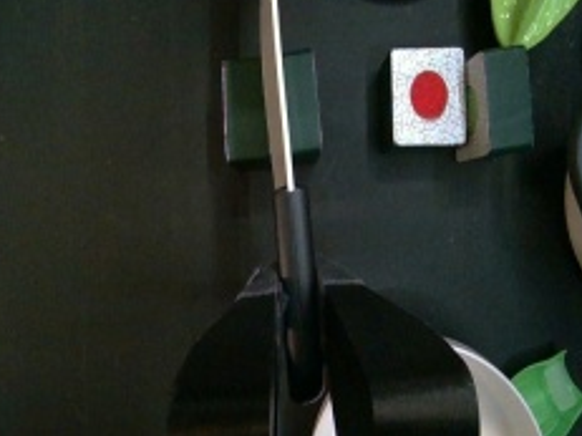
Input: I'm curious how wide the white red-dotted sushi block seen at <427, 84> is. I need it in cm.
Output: approximately 3.9 cm
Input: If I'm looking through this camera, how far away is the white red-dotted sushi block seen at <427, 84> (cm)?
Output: approximately 21.3 cm
